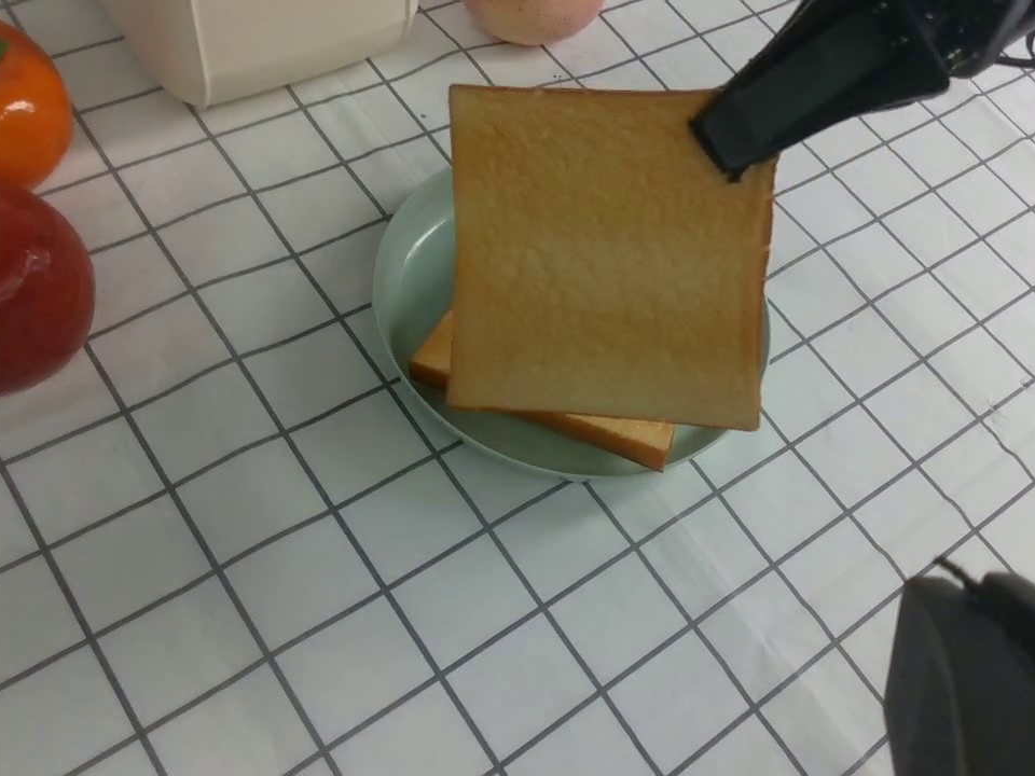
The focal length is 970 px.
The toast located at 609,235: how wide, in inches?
4 inches
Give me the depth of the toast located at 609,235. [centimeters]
33 centimeters
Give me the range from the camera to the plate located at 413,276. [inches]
18 inches
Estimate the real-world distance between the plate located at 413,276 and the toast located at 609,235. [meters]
0.16 meters
